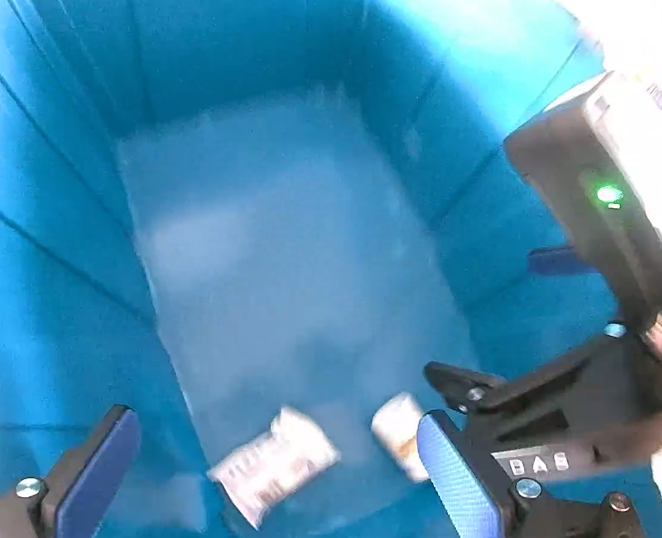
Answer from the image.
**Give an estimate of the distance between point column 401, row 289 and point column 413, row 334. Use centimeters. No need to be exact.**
About 4cm, straight-line.

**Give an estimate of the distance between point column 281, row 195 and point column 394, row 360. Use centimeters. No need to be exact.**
About 19cm, straight-line.

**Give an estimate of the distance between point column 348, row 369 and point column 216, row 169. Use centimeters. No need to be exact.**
About 23cm, straight-line.

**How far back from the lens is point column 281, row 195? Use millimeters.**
Depth: 359mm.

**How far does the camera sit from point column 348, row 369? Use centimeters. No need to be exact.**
Roughly 32cm.

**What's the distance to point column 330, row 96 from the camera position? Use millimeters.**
402mm from the camera.

